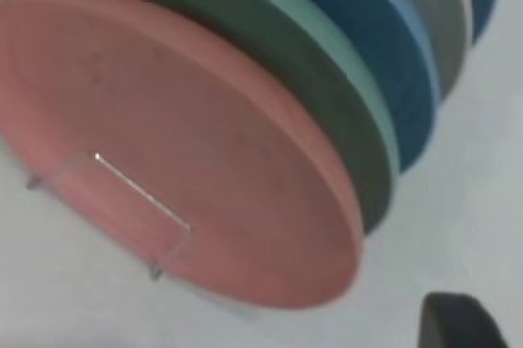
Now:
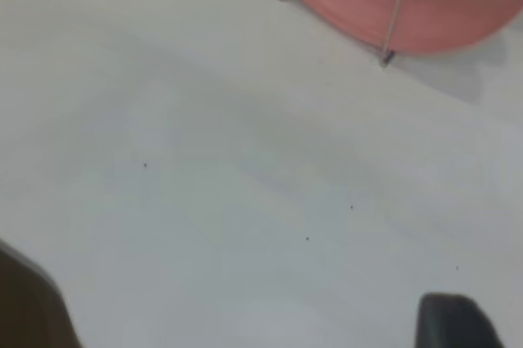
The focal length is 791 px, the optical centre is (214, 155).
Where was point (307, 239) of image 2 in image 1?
out of view
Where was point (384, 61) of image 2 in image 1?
[154, 275]
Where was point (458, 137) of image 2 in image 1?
out of view
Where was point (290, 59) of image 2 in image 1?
[39, 277]
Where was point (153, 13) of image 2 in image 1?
out of view
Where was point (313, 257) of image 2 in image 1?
out of view
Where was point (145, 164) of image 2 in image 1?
out of view
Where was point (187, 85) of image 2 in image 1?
out of view
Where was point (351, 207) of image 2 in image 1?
out of view
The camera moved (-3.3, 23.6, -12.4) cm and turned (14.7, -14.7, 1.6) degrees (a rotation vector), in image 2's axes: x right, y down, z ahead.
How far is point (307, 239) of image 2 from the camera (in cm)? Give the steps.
In image 1: out of view, so can't triangulate
Depth by eye ≈ 45.9 cm
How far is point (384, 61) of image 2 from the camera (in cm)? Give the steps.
In image 1: (154, 275)
Lens distortion: small
Without the rotation = (154, 275) rotated by (-14.7, 14.7, -1.6) degrees = (370, 500)
Disparity in y = 500 - 61 = 439 px
Pixels from centre = 500 - 155 = 345 px
Depth = (focal length · move down - pixels from centre · move ahead) / disparity = (791 · 23.6 - 345 · (-12.4)) / 439 = (18667.6 - (-4278)) / 439 = 22945.6 / 439 = 52.3 cm
